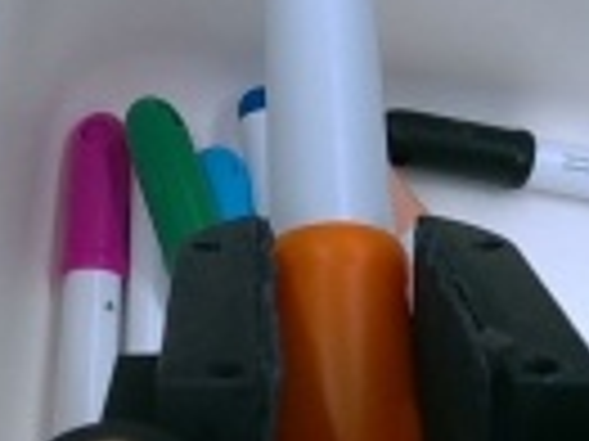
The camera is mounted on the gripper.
Input: In this picture, how far from the camera is the point at (56, 303)?
Output: approximately 24.8 centimetres
Input: In this picture, how far from the camera is the point at (519, 33)?
Output: approximately 26.1 centimetres
Input: In this picture, how far from the camera is the point at (361, 339)?
Output: approximately 9.3 centimetres
